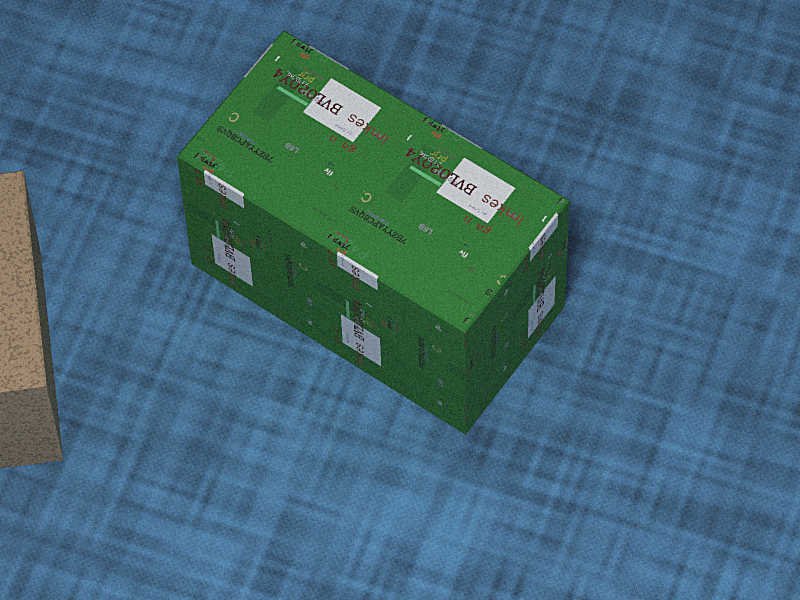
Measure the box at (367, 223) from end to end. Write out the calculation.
Actual span ≈ 14.3 cm
Edges: (205, 122), (543, 333)
Span in the image = √((543 − 205)² + (333 − 122)²) = 398 px
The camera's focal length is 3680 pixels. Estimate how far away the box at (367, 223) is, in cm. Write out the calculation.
Distance from the camera = focal length × actual span / span in the image = 3680 × 14.3 / 398 = 132.2 cm
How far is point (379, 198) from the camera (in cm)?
124.0
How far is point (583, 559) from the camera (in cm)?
126.0
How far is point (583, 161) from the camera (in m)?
1.335
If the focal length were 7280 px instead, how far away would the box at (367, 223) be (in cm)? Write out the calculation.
Distance from the camera = focal length × actual span / span in the image = 7280 × 14.3 / 398 = 261.6 cm
